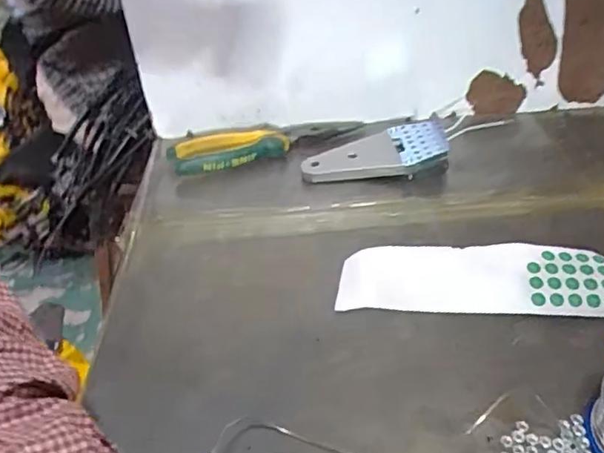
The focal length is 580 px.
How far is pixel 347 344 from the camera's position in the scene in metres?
0.38

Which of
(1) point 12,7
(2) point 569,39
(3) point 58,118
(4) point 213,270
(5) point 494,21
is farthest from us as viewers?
(3) point 58,118

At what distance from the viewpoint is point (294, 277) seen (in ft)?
1.45

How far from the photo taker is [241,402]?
35.4 cm

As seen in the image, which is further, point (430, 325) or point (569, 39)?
point (569, 39)

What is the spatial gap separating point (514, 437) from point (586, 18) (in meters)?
0.47

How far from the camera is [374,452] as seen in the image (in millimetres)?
319

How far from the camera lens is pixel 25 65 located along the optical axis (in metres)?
1.24

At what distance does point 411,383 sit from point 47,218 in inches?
72.96

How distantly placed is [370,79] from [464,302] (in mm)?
262

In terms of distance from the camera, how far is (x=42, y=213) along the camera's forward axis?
78.27 inches

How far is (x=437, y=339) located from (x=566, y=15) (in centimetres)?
40.3

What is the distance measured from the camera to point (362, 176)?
547 millimetres

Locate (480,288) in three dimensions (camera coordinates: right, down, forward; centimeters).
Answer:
(12.7, 4.4, 40.3)

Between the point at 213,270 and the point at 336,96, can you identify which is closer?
the point at 213,270

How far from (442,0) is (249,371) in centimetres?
30.0

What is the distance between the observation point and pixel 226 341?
1.314 ft

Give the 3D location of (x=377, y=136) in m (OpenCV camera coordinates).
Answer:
(0.076, -0.090, 0.576)

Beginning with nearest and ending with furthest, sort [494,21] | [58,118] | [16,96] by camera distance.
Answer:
[494,21] < [58,118] < [16,96]

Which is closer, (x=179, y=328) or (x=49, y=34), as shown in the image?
(x=179, y=328)

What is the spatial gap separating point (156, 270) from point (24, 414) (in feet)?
0.71

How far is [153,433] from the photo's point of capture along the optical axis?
343mm

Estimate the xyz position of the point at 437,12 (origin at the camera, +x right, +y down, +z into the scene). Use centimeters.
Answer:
(10.6, -16.7, 44.7)
